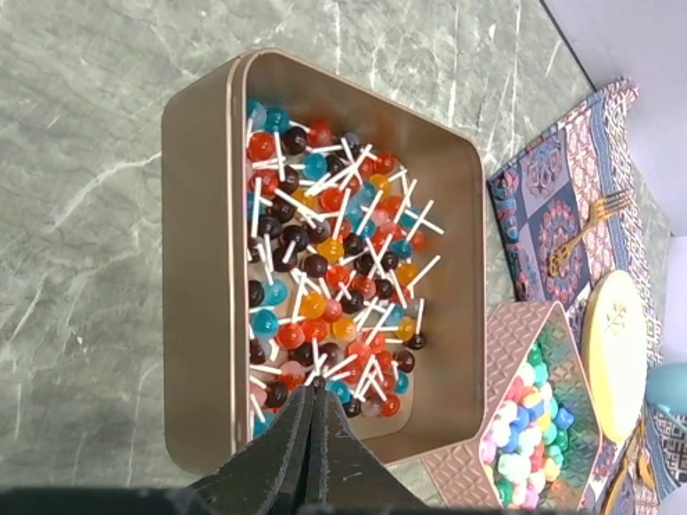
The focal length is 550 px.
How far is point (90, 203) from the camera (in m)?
0.222
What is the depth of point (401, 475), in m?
0.372
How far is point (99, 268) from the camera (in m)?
0.225
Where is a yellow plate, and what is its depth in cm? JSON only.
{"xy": [614, 329], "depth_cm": 65.4}
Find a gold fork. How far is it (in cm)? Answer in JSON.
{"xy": [611, 204], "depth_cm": 66.1}
